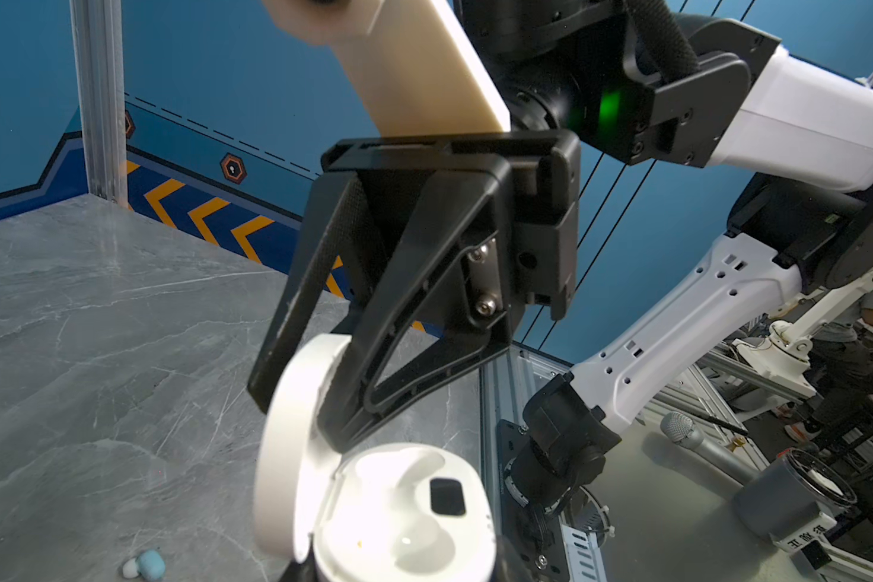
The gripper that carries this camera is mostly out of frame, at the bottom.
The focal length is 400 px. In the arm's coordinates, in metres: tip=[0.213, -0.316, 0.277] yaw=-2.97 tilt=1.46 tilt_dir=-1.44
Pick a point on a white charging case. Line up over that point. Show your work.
White charging case: pixel (389, 515)
Spot straight below the gripper: (401, 562)
Offset right in the picture ~ -0.007 m
Offset up in the picture ~ 0.000 m
Picture right, in the arm's axes = (cos(yaw), sin(yaw)) = (cos(-2.97), sin(-2.97)) = (-0.985, -0.171)
Picture up, in the arm's axes = (-sin(yaw), cos(yaw)) = (0.171, -0.985)
Move = offset right * picture right + offset up * picture up = -0.007 * (-0.985, -0.171) + 0.000 * (0.171, -0.985) = (0.007, 0.001) m
Target = tip + move = (0.213, -0.316) + (0.007, 0.001) = (0.220, -0.315) m
Length of the move = sqrt(0.007**2 + 0.001**2) = 0.007 m
Lined up before the move (within 0.02 m)? 0.007 < 0.02, so yes
